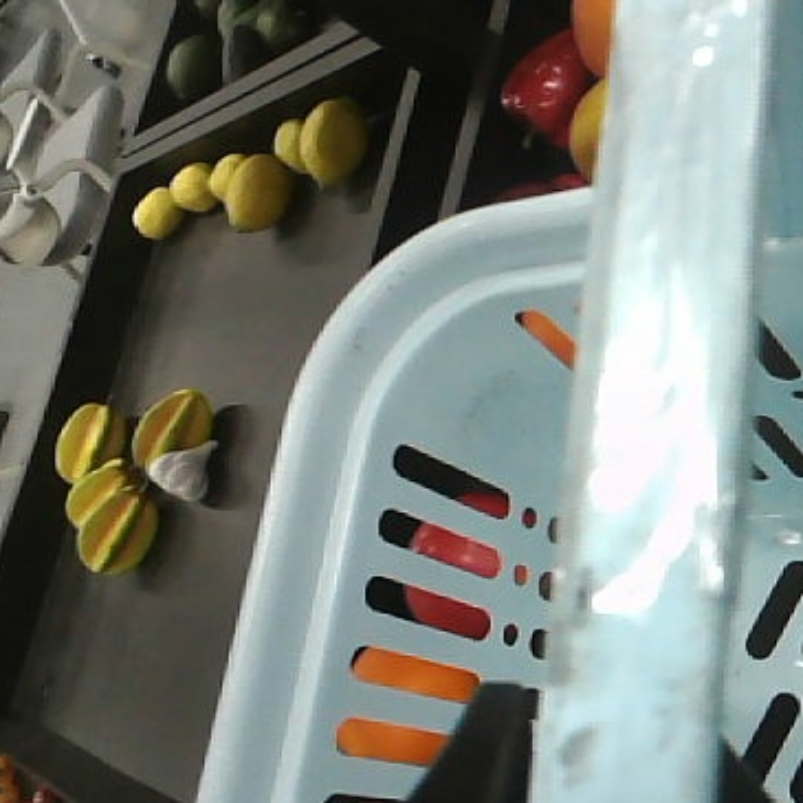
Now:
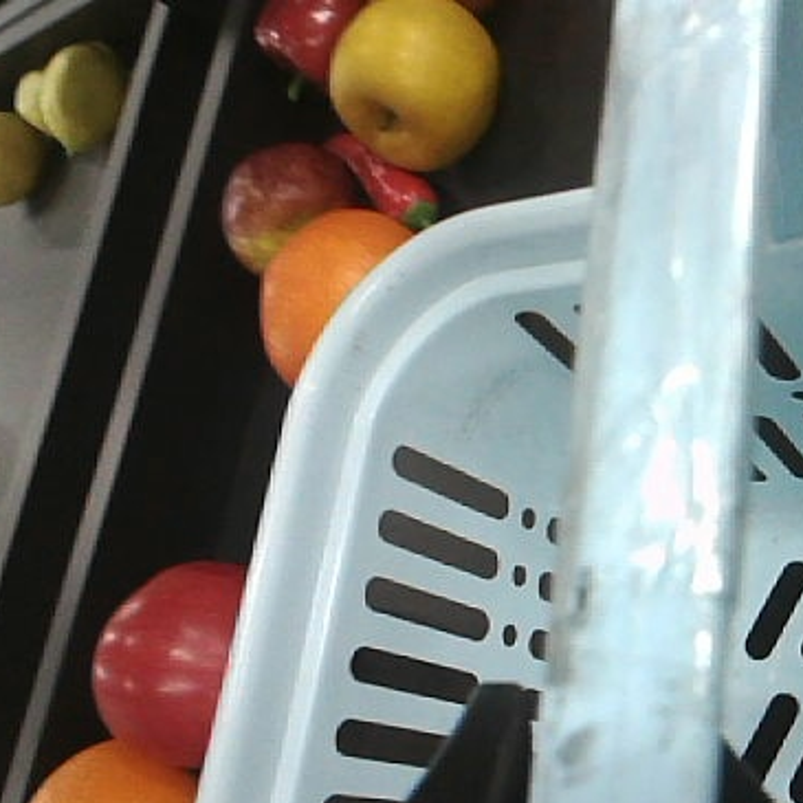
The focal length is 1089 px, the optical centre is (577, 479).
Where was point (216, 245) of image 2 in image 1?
hidden
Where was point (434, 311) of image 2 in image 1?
moved
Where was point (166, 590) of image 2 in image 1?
hidden
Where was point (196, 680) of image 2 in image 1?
hidden
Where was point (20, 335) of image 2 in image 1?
[278, 335]
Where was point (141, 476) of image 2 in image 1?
hidden
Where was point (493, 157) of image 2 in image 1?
hidden
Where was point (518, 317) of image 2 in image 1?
moved
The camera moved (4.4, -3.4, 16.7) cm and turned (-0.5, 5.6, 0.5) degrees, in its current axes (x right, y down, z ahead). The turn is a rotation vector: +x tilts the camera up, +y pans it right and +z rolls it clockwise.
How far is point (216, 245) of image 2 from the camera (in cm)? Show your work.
In image 1: hidden, so can't triangulate
Depth by eye ≈ 60.9 cm
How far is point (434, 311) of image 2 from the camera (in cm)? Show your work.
In image 1: it moved, so can't triangulate
Depth by eye ≈ 24.5 cm
